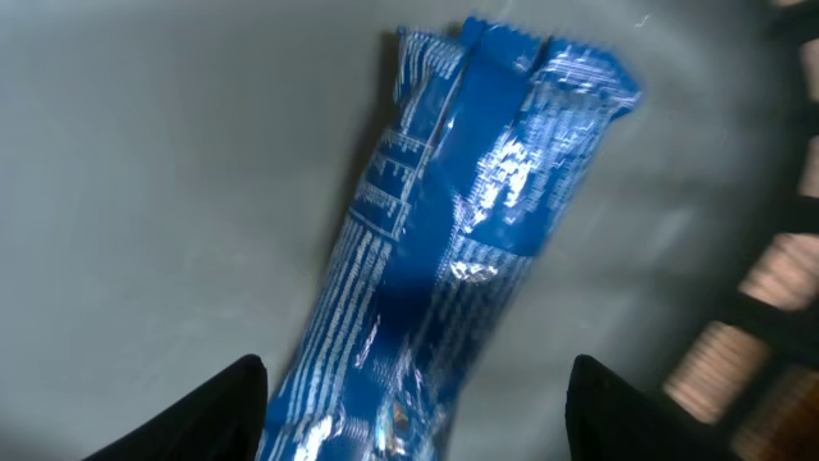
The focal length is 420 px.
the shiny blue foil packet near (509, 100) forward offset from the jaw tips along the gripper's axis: 26 mm.
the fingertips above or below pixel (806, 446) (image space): Above.
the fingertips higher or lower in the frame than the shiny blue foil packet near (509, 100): Lower.
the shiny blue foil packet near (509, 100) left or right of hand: Right.
